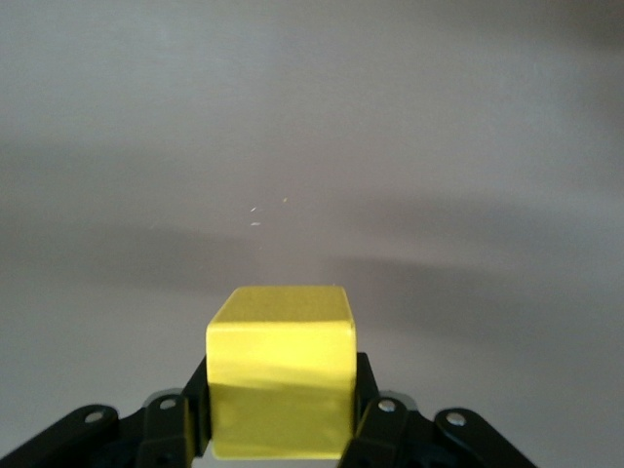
**Question:** Please tell me the depth of pixel column 397, row 336 as seen from the camera. Measure in centimetres.
**Answer:** around 33.6cm

**Question:** How far is the block near column 281, row 375 from where the picture was taken (centimetres)?
**Answer:** around 12.4cm

**Question:** What depth would a depth sensor at the camera report for pixel column 574, row 442 (centimetres)?
**Answer:** around 35.7cm

**Question:** Is the camera more than 70cm away from pixel column 27, row 389?
**Answer:** no

**Question:** How far off is pixel column 367, row 392 from whoever took this picture (centimetres)?
**Answer:** around 12.4cm

**Question:** Is pixel column 241, row 388 at a shallower depth than pixel column 384, row 354?
**Answer:** yes

